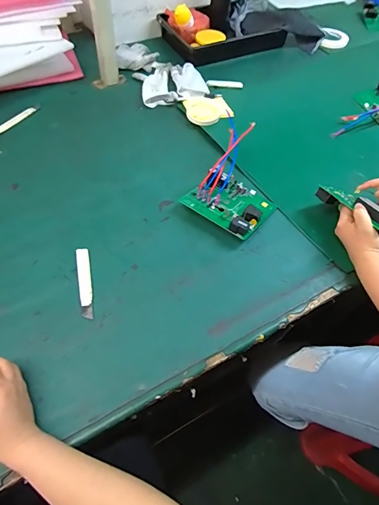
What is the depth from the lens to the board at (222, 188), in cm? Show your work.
Edges: (246, 131), (197, 213)
Actual span across the view ≈ 19.1 cm
Span in pixels = √((246 − 197)² + (213 − 131)²) = 96 px
Focal length ≈ 350 px
Depth = focal length × actual span ÷ span in pixels = 350 × 19.1 ÷ 96 = 69.6 cm
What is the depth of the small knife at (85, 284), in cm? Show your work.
Edges: (81, 248), (88, 319)
Actual span across the view ≈ 12.3 cm
Span in pixels = √((88 − 81)² + (319 − 248)²) = 71 px
Depth = focal length × actual span ÷ span in pixels = 350 × 12.3 ÷ 71 = 60.6 cm
